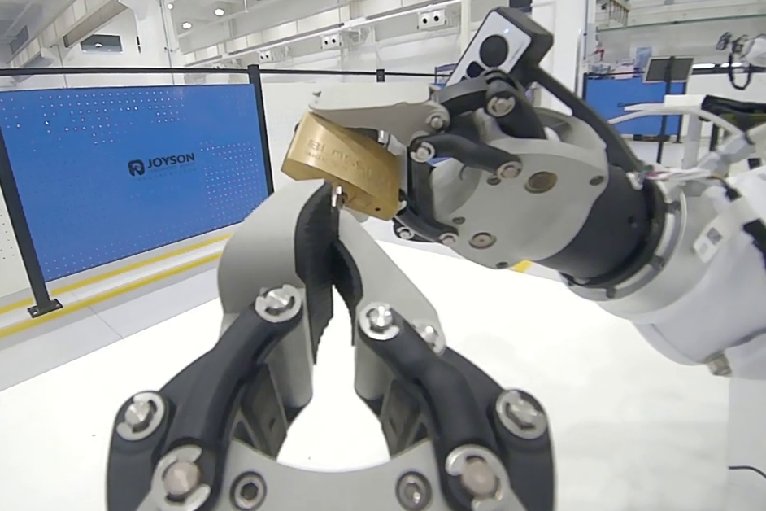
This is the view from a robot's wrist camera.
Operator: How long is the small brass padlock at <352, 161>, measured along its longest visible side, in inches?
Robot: 2.0 in end to end.
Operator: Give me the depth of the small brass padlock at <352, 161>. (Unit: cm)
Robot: Roughly 15.8 cm.
